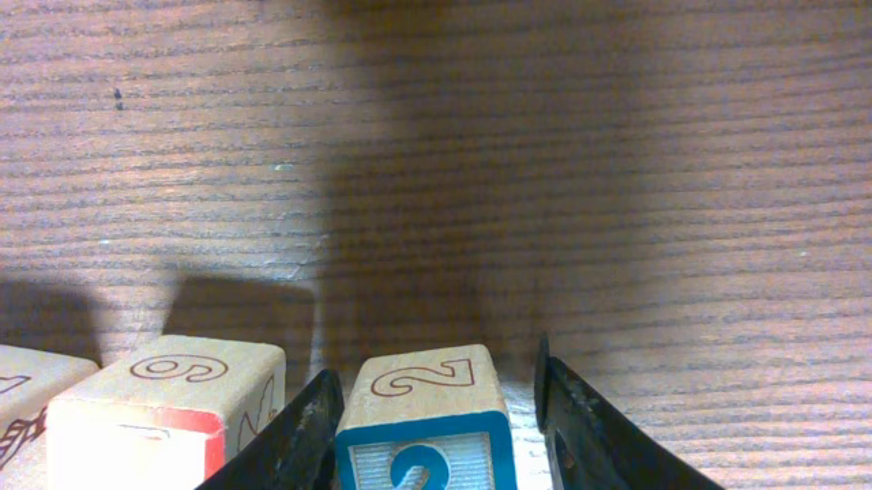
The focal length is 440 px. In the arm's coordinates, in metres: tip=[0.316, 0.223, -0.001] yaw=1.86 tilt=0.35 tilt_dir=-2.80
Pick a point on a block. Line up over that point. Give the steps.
Block: pixel (423, 434)
Going straight down, the gripper lands at: (430, 405)
Offset right in the image ≈ -0.001 m
Offset up in the image ≈ 0.006 m (as if seen from straight overhead; perspective puts the point's pixel below the landing spot)
Image right, in the arm's axes = (cos(yaw), sin(yaw)) = (cos(1.86), sin(1.86)) = (-0.285, 0.958)
Image up, in the arm's axes = (-sin(yaw), cos(yaw)) = (-0.958, -0.285)
Move = offset right × image right + offset up × image up = -0.001 × (-0.285, 0.958) + 0.006 × (-0.958, -0.285) = (-0.005, -0.003) m
New position = tip + move = (0.316, 0.223) + (-0.005, -0.003) = (0.311, 0.220) m
Distance to move = √((-0.005)² + (-0.003)²) = 0.006 m
Lined up already (within 0.02 m)? 0.006 < 0.02, so yes
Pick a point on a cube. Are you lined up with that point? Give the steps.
Cube: pixel (37, 373)
Going straight down, the gripper lands at: (430, 405)
Offset right in the image ≈ -0.083 m
Offset up in the image ≈ 0.007 m
Image right, in the arm's axes = (cos(yaw), sin(yaw)) = (cos(1.86), sin(1.86)) = (-0.285, 0.958)
Image up, in the arm's axes = (-sin(yaw), cos(yaw)) = (-0.958, -0.285)
Move = offset right × image right + offset up × image up = -0.083 × (-0.285, 0.958) + 0.007 × (-0.958, -0.285) = (0.017, -0.082) m
New position = tip + move = (0.316, 0.223) + (0.017, -0.082) = (0.333, 0.141) m
Distance to move = √(0.017² + (-0.082)²) = 0.084 m
Lined up (within 0.02 m)? 0.084 ≥ 0.02, so no
